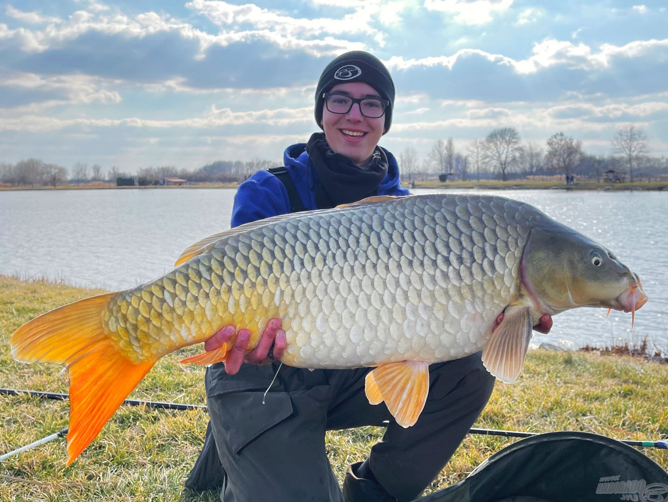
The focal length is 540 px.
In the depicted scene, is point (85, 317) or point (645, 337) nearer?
point (85, 317)

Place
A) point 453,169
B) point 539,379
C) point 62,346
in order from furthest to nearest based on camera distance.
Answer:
point 453,169 → point 539,379 → point 62,346

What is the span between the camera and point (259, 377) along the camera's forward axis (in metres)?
1.54

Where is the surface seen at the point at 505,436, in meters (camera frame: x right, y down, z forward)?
(0.64, 0.70, 2.02)

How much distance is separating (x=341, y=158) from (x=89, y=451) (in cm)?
137

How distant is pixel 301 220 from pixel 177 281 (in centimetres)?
34

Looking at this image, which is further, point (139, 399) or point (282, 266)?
point (139, 399)

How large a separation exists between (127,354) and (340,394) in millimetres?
659

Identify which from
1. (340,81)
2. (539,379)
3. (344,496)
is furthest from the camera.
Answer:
(539,379)

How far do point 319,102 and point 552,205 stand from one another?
23.8m

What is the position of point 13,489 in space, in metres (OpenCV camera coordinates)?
(-0.98, 0.73, 1.64)

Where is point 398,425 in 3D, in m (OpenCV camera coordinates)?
(0.20, 0.53, 1.63)

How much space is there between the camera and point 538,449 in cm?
152

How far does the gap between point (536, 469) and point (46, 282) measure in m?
6.56

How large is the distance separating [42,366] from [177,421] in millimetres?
1201

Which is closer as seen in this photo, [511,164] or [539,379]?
[539,379]

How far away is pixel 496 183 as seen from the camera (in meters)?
47.6

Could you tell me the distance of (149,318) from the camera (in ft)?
4.26

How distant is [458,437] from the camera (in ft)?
5.29

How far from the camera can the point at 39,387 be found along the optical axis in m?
2.46

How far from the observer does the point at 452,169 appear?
61.4 metres

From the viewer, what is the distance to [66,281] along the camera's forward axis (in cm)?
744

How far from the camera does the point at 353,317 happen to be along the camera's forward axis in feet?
4.21
